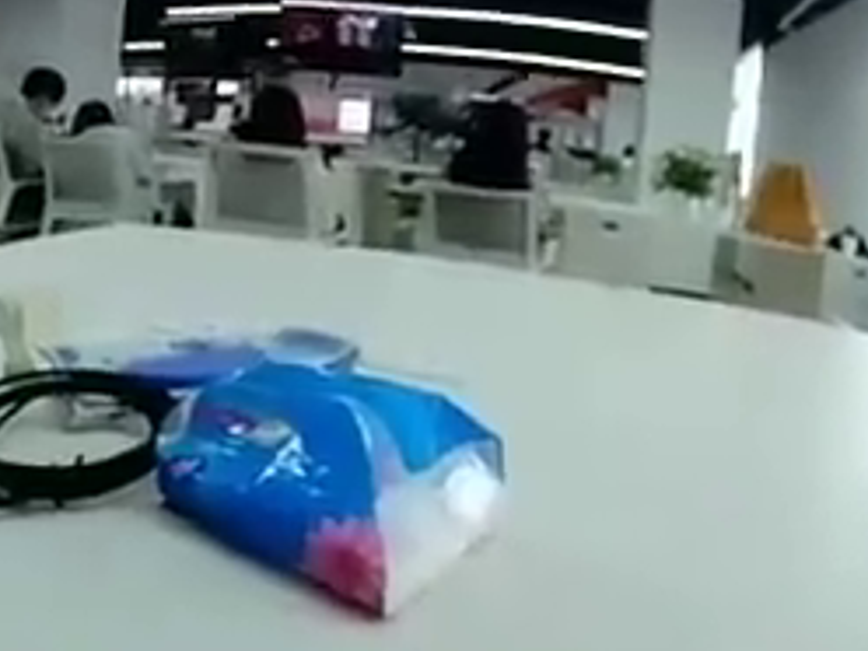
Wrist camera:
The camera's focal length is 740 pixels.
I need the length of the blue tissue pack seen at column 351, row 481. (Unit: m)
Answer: 0.15 metres
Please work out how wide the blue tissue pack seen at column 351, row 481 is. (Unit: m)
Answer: 0.09 metres
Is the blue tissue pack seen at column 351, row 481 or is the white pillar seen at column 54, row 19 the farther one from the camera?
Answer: The white pillar
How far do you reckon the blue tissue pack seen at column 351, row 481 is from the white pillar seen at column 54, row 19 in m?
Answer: 5.88 metres
